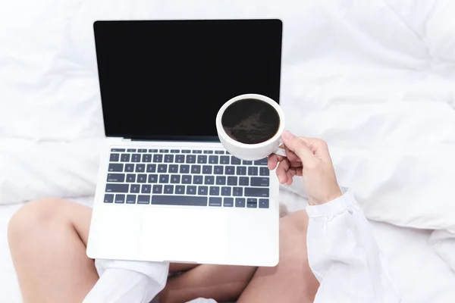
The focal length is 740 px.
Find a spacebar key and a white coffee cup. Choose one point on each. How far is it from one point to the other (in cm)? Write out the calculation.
Spacebar key: pixel (179, 200), depth ≈ 121.1 cm
White coffee cup: pixel (251, 148), depth ≈ 99.6 cm
Difference in the image plane ≈ 14.0 cm
Depth difference = 121.1 − 99.6 = 21.5 cm
Distance = √(difference in the image plane² + depth difference²) = √(14.0² + 21.5²) = 25.7 cm
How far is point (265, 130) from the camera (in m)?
1.02
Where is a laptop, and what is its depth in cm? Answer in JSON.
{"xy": [182, 142], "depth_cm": 125.1}
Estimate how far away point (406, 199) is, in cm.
130.9
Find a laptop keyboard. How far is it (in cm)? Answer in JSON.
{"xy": [186, 179], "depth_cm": 122.4}
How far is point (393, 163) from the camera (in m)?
1.32
